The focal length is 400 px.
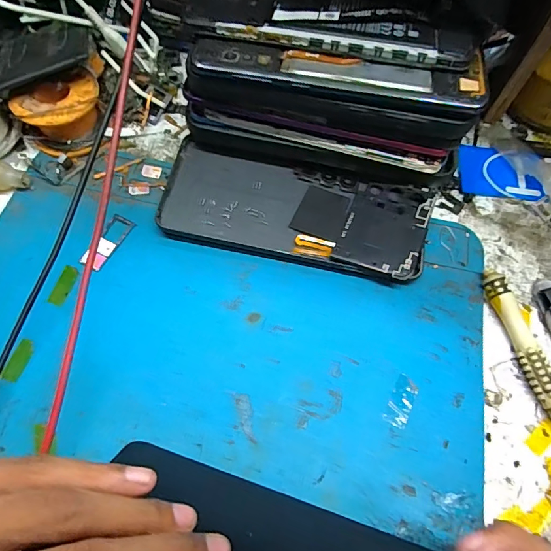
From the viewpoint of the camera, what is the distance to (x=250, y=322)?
0.23m

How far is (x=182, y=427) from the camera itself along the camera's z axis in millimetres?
200

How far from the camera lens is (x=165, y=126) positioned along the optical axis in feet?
0.95

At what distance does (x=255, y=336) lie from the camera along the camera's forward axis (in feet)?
0.73

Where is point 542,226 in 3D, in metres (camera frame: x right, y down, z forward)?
(0.177, -0.032, 0.270)

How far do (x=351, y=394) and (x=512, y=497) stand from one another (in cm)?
9.2

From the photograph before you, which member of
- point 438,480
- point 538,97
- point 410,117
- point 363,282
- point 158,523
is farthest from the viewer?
point 538,97

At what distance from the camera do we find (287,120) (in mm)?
238

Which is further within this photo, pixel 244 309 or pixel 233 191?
pixel 233 191

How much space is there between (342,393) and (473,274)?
4.43 inches

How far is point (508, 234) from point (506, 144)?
0.243 ft

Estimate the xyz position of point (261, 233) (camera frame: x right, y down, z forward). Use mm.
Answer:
(-9, -26, 248)

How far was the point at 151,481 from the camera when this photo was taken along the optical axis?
0.14 meters

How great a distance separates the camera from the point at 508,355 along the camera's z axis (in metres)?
0.23

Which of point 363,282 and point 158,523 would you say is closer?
point 158,523

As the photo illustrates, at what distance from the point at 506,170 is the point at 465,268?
8.8 cm

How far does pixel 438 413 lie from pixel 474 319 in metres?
0.06

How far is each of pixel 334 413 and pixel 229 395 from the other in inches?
2.21

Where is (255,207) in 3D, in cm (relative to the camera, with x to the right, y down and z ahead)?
(-1.2, -4.2, 25.6)

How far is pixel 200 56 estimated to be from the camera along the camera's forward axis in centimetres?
21.7

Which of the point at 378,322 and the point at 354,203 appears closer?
the point at 378,322

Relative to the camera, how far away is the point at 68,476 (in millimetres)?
133

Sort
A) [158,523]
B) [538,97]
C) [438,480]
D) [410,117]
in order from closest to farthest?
[158,523]
[438,480]
[410,117]
[538,97]
